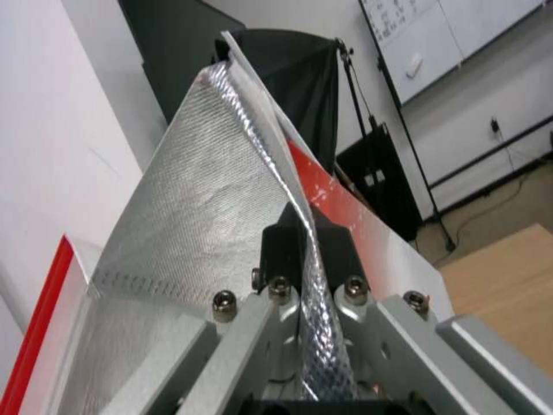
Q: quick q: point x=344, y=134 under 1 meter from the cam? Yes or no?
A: No
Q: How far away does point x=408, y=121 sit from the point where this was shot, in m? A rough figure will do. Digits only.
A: 2.48
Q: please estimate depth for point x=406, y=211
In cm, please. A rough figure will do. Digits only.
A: 256
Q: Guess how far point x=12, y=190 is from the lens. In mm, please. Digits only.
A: 1055
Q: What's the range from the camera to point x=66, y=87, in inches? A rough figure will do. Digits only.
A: 34
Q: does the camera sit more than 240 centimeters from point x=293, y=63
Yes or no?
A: No
